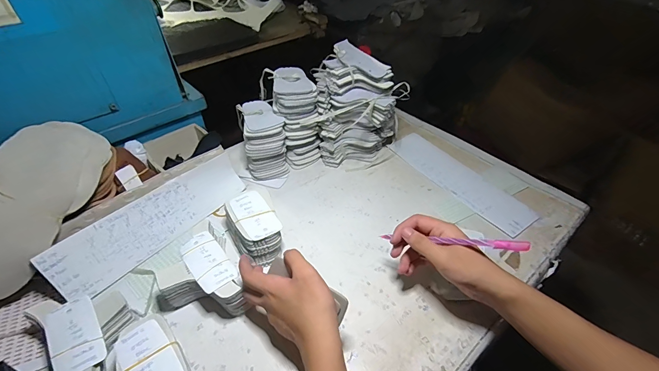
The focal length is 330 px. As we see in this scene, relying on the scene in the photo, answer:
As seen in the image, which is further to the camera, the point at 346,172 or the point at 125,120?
the point at 346,172

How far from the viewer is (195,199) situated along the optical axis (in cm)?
59.1

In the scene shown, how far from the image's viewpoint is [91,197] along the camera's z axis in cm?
48.0

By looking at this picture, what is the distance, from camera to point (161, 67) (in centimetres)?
57.1

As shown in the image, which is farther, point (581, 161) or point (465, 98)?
point (465, 98)

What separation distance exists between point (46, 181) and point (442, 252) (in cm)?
54.6

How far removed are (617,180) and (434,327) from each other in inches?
55.77

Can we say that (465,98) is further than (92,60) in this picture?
Yes

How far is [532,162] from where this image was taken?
1607mm

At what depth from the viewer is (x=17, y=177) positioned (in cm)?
44.4

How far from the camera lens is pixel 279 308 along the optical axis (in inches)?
14.78

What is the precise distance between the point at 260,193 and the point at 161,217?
0.171m

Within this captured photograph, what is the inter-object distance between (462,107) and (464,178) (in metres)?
1.266

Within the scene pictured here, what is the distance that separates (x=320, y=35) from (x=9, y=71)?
0.710 meters

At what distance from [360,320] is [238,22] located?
2.589ft

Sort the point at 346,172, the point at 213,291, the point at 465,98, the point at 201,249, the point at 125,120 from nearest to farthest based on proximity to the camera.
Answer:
the point at 213,291, the point at 201,249, the point at 125,120, the point at 346,172, the point at 465,98

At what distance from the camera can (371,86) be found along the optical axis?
0.619m

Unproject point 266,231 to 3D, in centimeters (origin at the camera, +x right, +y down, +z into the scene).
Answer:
(-9.6, 7.0, 49.6)

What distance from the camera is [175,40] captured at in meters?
0.785

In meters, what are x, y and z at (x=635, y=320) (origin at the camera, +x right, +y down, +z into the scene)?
(1.519, 0.672, 1.616)

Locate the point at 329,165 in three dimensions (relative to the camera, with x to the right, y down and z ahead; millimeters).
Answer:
(-1, -43, 701)

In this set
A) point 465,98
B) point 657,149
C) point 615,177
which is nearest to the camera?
point 657,149

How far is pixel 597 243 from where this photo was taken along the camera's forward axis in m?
1.549
